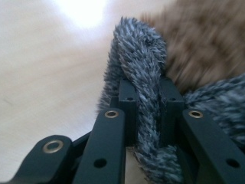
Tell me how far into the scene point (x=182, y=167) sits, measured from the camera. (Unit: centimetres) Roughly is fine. Approx. 7 cm.
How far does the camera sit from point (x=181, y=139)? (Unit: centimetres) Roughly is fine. Approx. 8 cm.
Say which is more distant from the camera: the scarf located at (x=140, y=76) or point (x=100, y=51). Point (x=100, y=51).
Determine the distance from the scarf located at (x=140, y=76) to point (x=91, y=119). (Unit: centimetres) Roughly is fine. Approx. 8 cm.
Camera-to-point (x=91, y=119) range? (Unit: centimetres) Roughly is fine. Approx. 15 cm.
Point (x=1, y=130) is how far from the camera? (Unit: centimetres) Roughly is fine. Approx. 15 cm.
